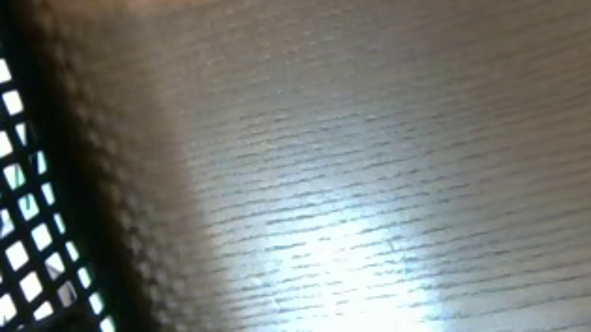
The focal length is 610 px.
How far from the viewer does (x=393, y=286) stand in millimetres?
258

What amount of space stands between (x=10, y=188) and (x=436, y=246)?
16.0 cm

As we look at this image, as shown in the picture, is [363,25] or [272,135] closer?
[363,25]

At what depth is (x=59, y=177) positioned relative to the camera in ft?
0.854

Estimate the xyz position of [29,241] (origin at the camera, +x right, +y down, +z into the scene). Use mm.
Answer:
(-94, 27, 235)

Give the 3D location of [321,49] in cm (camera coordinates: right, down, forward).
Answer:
(1.1, -4.4, 23.2)

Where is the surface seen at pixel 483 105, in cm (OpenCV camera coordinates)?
(7.2, -2.3, 22.4)

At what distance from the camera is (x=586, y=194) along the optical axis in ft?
0.740

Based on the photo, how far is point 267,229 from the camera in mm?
263

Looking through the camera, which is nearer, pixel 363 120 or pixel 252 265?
pixel 363 120

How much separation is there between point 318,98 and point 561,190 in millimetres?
102

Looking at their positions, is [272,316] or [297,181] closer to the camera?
[297,181]

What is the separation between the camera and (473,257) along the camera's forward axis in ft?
0.805

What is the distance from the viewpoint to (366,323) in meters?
0.267

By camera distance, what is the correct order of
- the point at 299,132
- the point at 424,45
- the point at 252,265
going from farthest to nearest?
the point at 252,265, the point at 299,132, the point at 424,45

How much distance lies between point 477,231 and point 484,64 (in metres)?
0.068

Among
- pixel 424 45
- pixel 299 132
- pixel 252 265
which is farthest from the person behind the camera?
pixel 252 265

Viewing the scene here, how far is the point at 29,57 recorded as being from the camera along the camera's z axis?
0.258 metres

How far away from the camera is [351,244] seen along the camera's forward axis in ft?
0.840

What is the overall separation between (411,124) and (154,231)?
0.122 metres

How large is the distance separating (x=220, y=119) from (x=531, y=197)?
0.128 metres

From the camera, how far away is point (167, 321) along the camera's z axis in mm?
290
